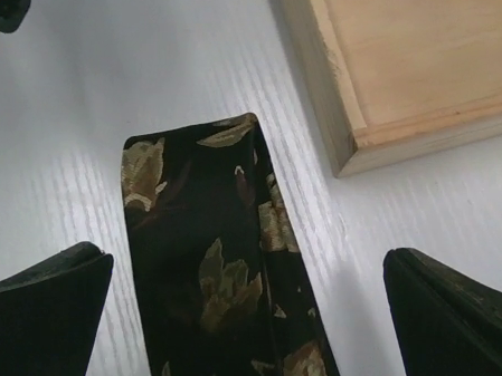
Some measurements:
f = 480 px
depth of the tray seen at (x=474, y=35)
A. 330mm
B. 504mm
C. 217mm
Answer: C.
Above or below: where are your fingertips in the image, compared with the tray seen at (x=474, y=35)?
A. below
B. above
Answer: A.
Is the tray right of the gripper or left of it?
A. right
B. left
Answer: A.
